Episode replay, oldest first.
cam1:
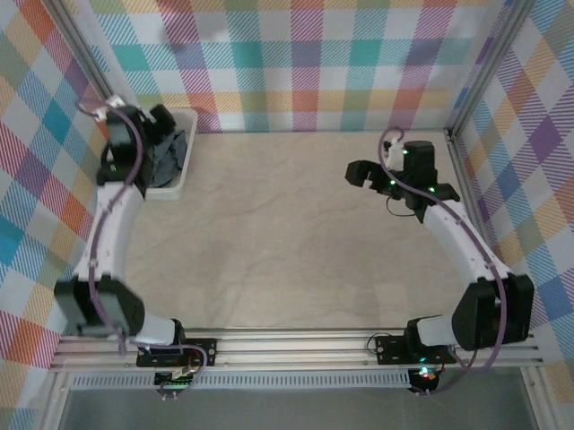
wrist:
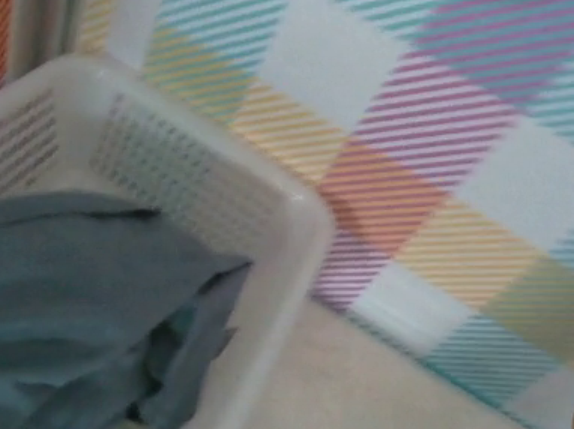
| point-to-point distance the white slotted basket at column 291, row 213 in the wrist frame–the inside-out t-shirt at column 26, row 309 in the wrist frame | 216 mm |
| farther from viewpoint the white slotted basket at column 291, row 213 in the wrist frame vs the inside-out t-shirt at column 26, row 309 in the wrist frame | The white slotted basket |
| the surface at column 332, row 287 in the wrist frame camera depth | 550 mm |
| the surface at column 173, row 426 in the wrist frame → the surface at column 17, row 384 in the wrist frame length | 106 mm |
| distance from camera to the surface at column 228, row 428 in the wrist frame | 332 mm |
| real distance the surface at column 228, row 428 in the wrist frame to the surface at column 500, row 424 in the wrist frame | 316 mm |
